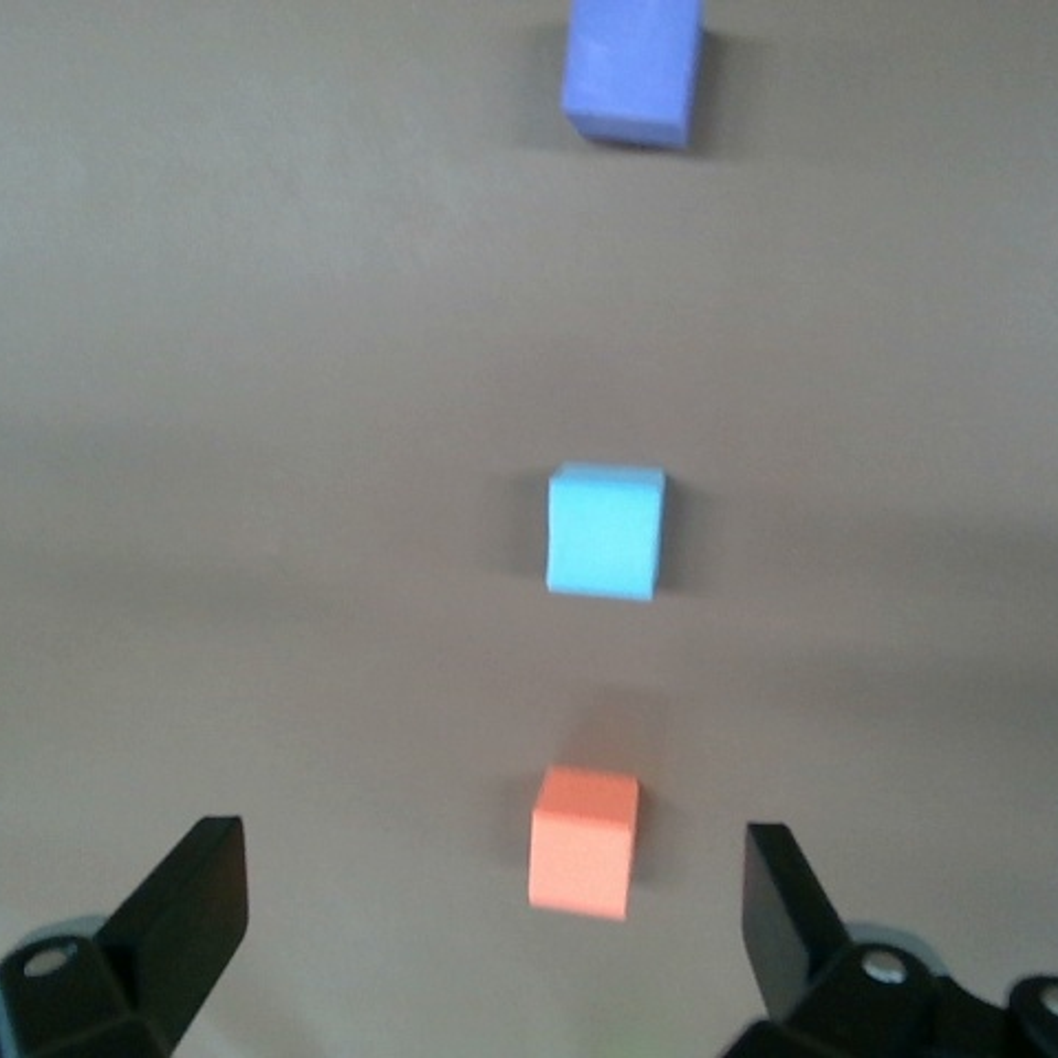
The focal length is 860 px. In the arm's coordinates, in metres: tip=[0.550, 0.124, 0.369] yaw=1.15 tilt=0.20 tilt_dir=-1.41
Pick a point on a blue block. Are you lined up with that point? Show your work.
Blue block: pixel (605, 530)
Where the gripper would land: (630, 513)
Gap right in the picture ≈ -0.013 m
Gap up in the picture ≈ -0.009 m
Picture right, in the arm's axes = (cos(yaw), sin(yaw)) = (cos(1.15), sin(1.15)) = (0.408, 0.913)
Picture up, in the arm's axes = (-sin(yaw), cos(yaw)) = (-0.913, 0.408)
Move = gap right * picture right + gap up * picture up = -0.013 * (0.408, 0.913) + (-0.009) * (-0.913, 0.408) = (0.003, -0.016) m
New position = tip + move = (0.550, 0.124) + (0.003, -0.016) = (0.553, 0.108) m
Length of the move = sqrt(0.003^2 + (-0.016)^2) = 0.016 m
Lined up (within 0.02 m)? 0.016 < 0.02, so yes
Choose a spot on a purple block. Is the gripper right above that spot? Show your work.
Purple block: pixel (631, 67)
Where the gripper would land: (630, 513)
Gap right in the picture ≈ 0.000 m
Gap up in the picture ≈ 0.219 m
Picture right, in the arm's axes = (cos(yaw), sin(yaw)) = (cos(1.15), sin(1.15)) = (0.408, 0.913)
Picture up, in the arm's axes = (-sin(yaw), cos(yaw)) = (-0.913, 0.408)
Move = gap right * picture right + gap up * picture up = 0.000 * (0.408, 0.913) + 0.219 * (-0.913, 0.408) = (-0.200, 0.089) m
New position = tip + move = (0.550, 0.124) + (-0.200, 0.089) = (0.350, 0.213) m
Length of the move = sqrt((-0.200)^2 + 0.089^2) = 0.219 m
Lined up (within 0.02 m)? 0.219 >= 0.02, so no
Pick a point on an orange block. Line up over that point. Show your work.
Orange block: pixel (585, 840)
Where the gripper would land: (630, 513)
Gap right in the picture ≈ -0.027 m
Gap up in the picture ≈ -0.206 m
Picture right, in the arm's axes = (cos(yaw), sin(yaw)) = (cos(1.15), sin(1.15)) = (0.408, 0.913)
Picture up, in the arm's axes = (-sin(yaw), cos(yaw)) = (-0.913, 0.408)
Move = gap right * picture right + gap up * picture up = -0.027 * (0.408, 0.913) + (-0.206) * (-0.913, 0.408) = (0.177, -0.109) m
New position = tip + move = (0.550, 0.124) + (0.177, -0.109) = (0.727, 0.015) m
Length of the move = sqrt(0.177^2 + (-0.109)^2) = 0.208 m
Lined up already (within 0.02 m)? 0.208 >= 0.02, so no
